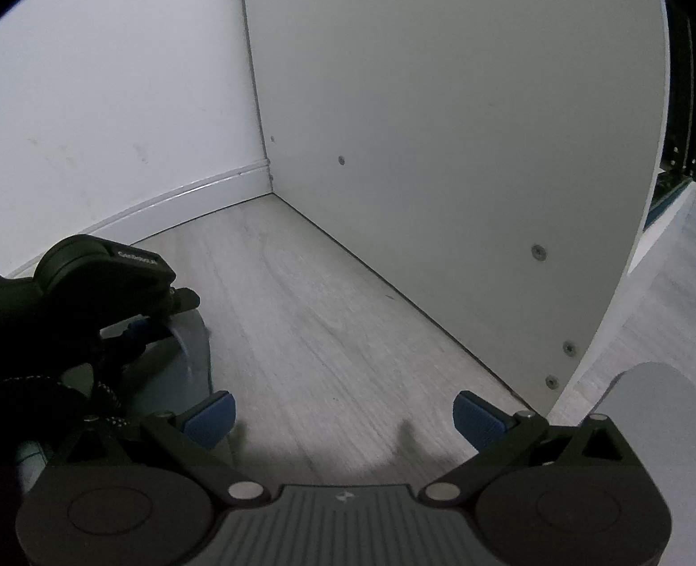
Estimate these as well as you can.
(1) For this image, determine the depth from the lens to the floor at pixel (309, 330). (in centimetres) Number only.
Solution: 28.3
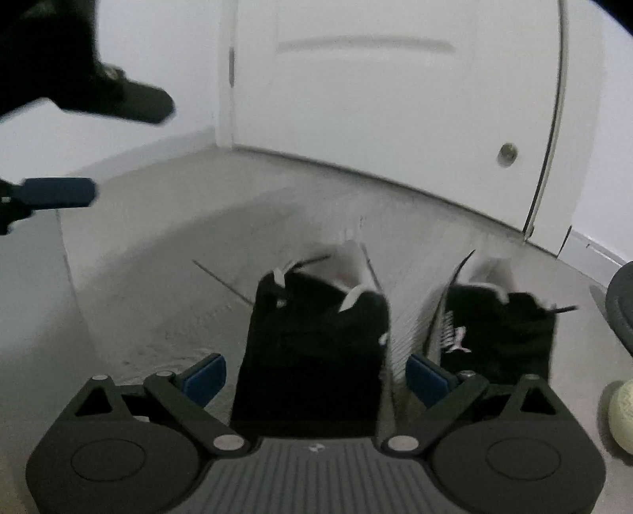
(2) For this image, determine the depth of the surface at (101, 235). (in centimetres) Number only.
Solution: 27.1
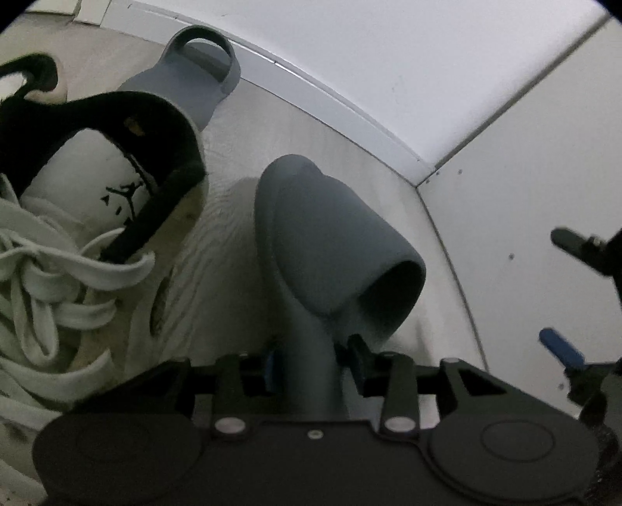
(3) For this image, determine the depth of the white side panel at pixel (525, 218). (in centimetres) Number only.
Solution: 34.1
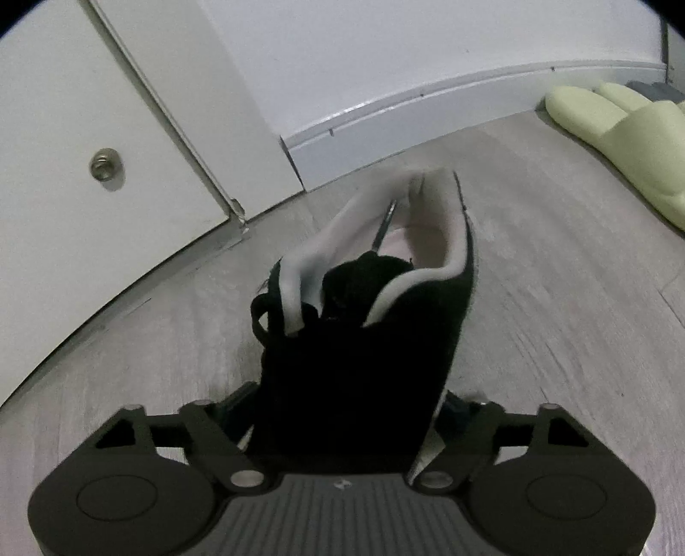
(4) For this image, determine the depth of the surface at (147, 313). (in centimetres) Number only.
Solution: 27.1
